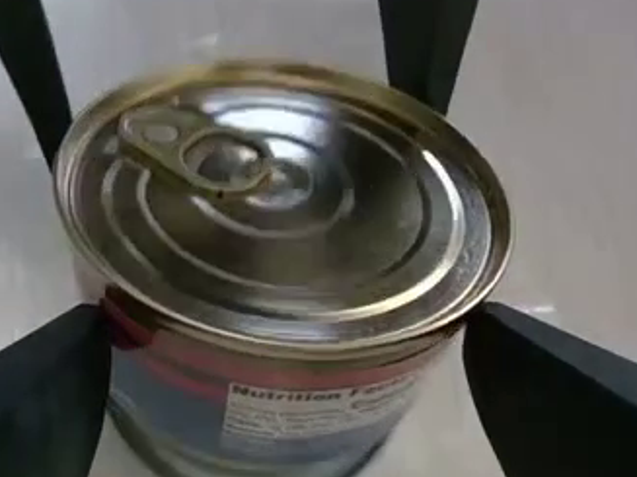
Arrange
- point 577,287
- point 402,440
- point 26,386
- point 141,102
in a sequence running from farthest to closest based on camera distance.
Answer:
point 577,287, point 402,440, point 141,102, point 26,386

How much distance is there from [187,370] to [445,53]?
0.286 feet

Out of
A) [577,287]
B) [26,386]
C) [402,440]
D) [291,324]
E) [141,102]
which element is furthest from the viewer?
[577,287]

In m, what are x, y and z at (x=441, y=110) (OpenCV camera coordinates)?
(0.026, -0.028, 0.144)

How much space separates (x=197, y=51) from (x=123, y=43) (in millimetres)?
27

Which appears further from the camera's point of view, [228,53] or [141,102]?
[228,53]

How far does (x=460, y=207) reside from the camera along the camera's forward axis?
0.388ft

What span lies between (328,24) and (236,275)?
7.28 inches

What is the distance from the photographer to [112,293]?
0.310 feet

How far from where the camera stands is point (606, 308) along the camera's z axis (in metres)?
0.253

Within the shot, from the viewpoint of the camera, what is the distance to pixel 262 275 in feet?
0.330

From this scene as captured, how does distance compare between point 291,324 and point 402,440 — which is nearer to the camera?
point 291,324

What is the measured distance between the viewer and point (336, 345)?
3.70 inches

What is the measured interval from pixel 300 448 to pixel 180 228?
45 mm

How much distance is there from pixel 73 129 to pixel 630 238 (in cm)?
23.1

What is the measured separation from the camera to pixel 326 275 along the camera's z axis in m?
0.103

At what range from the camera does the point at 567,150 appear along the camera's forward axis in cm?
27.5

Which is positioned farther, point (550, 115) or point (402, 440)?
point (550, 115)

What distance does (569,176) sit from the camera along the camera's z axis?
0.887 feet

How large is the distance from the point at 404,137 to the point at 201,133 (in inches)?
1.55

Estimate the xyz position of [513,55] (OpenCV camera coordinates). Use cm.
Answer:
(8.3, -7.9, 28.5)

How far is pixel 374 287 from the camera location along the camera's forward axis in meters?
0.103

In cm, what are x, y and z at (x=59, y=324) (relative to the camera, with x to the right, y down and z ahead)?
(-3.8, 1.3, 9.0)
